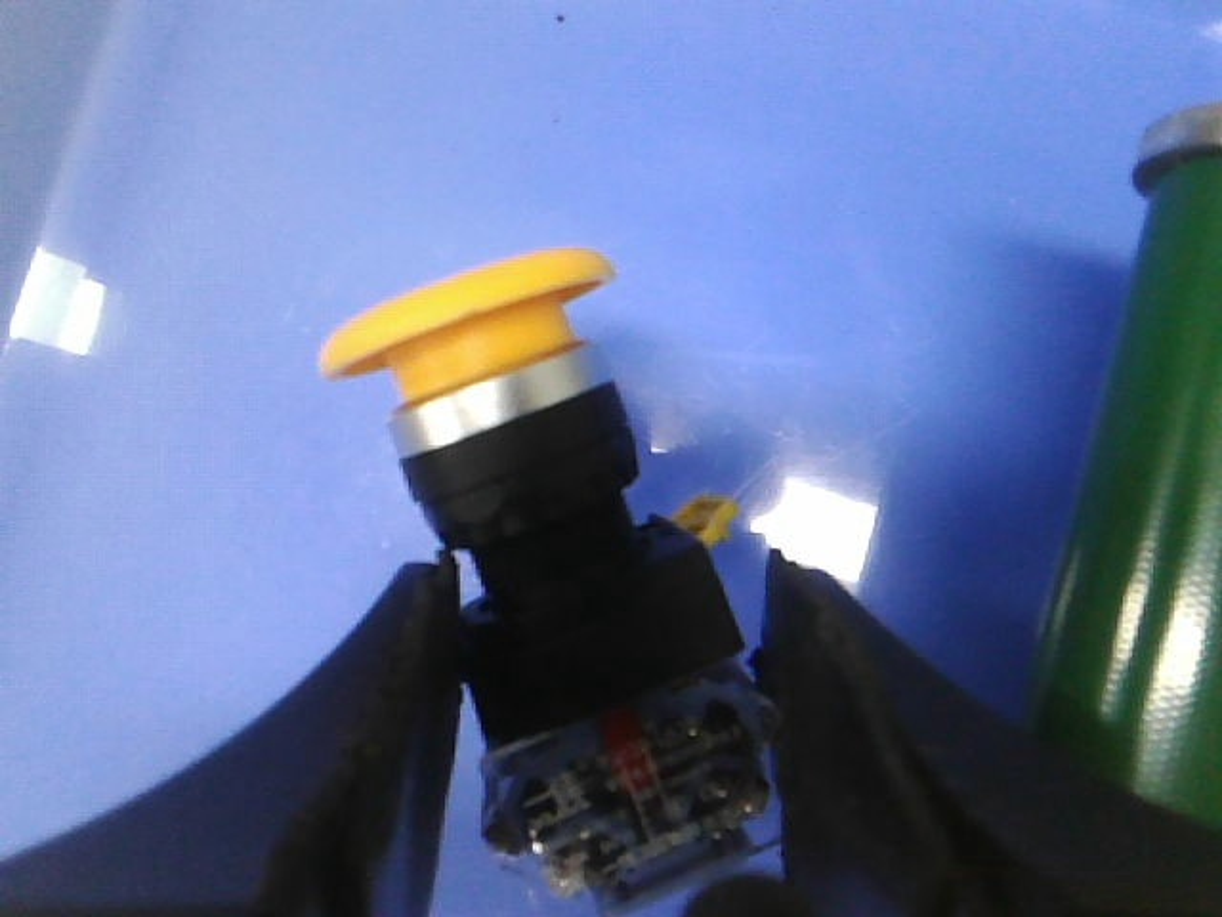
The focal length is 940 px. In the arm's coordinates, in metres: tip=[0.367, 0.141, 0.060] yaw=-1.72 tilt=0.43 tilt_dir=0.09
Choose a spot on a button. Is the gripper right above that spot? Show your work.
Button: pixel (556, 610)
Spot straight below the gripper: (609, 687)
Error right in the image: about -0.006 m
Error up in the image: about 0.010 m
Image right, in the arm's axes = (cos(yaw), sin(yaw)) = (cos(-1.72), sin(-1.72)) = (-0.149, -0.989)
Image up, in the arm's axes = (-sin(yaw), cos(yaw)) = (0.989, -0.149)
Move = error right * image right + error up * image up = -0.006 * (-0.149, -0.989) + 0.010 * (0.989, -0.149) = (0.011, 0.004) m
Goal = tip + move = (0.367, 0.141) + (0.011, 0.004) = (0.378, 0.145) m
Distance to move = sqrt(0.011^2 + 0.004^2) = 0.012 m
Lined up (within 0.02 m)? 0.012 < 0.02, so yes
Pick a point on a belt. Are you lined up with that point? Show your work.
Belt: pixel (1137, 495)
Spot straight below the gripper: (609, 687)
Error right in the image: about 0.059 m
Error up in the image: about 0.025 m
Image right, in the arm's axes = (cos(yaw), sin(yaw)) = (cos(-1.72), sin(-1.72)) = (-0.149, -0.989)
Image up, in the arm's axes = (-sin(yaw), cos(yaw)) = (0.989, -0.149)
Move = error right * image right + error up * image up = 0.059 * (-0.149, -0.989) + 0.025 * (0.989, -0.149) = (0.016, -0.062) m
Goal = tip + move = (0.367, 0.141) + (0.016, -0.062) = (0.383, 0.079) m
Distance to move = sqrt(0.016^2 + (-0.062)^2) = 0.064 m
Lined up (within 0.02 m)? 0.064 >= 0.02, so no
